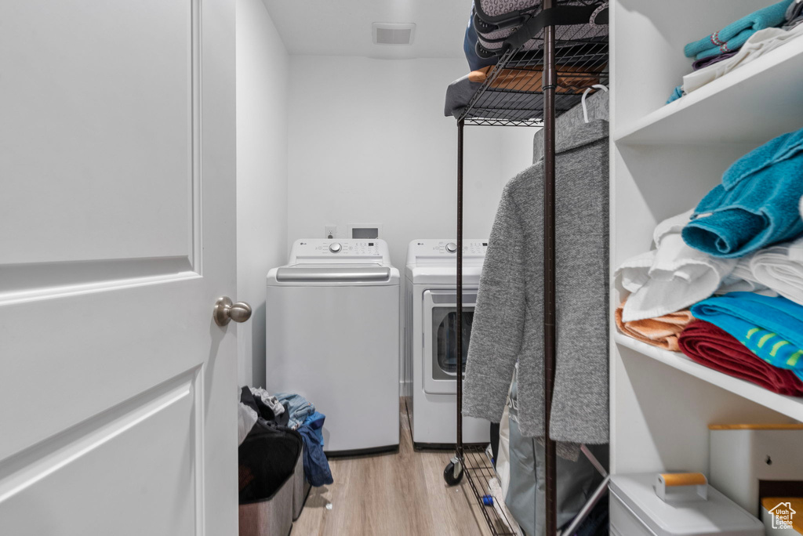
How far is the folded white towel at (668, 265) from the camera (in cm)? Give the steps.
Edges: (693, 210), (622, 321)
True span: about 21.3 cm
Apparent span = sqrt((693 - 622)^2 + (321 - 210)^2) = 132 px
Focal length: about 370 px
Depth = focal length * true span / apparent span = 370 * 21.3 / 132 = 59.7 cm
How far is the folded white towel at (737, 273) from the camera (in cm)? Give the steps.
Edges: (716, 290), (769, 290)
True span: about 7.2 cm
Apparent span = 769 - 716 = 53 px
Depth = focal length * true span / apparent span = 370 * 7.2 / 53 = 50.3 cm
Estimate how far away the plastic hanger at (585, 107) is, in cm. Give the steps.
Edges: (607, 86), (584, 122)
True span: about 10.3 cm
Apparent span = sqrt((607 - 584)^2 + (122 - 86)^2) = 43 px
Depth = focal length * true span / apparent span = 370 * 10.3 / 43 = 88.6 cm
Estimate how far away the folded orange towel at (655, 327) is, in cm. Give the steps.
Edges: (615, 310), (694, 319)
True span: about 13.0 cm
Apparent span = sqrt((694 - 615)^2 + (319 - 310)^2) = 80 px
Depth = focal length * true span / apparent span = 370 * 13.0 / 80 = 60.1 cm
